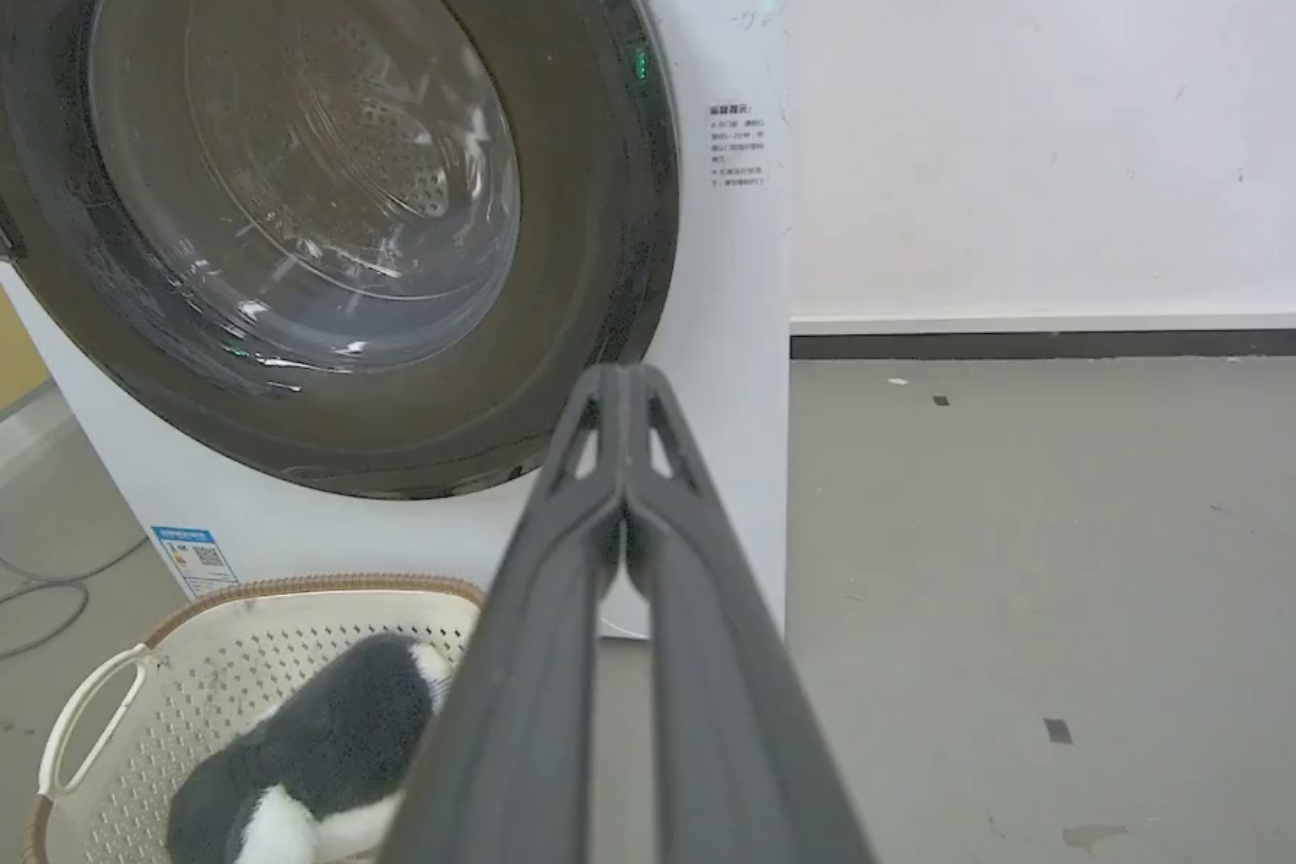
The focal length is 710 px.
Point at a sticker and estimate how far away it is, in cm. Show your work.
Location: (739, 125)
Edge pixels: (737, 102), (737, 185)
Apparent size = 185 - 102 = 83 px
True size ~ 4.5 cm
Distance from the camera = focal length * true size / apparent size = 710 * 4.5 / 83 = 38.5 cm
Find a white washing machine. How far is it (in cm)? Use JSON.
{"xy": [346, 81], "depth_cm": 45.4}
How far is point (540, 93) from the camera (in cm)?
36.7
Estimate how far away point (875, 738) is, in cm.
56.8
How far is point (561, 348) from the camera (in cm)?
44.0
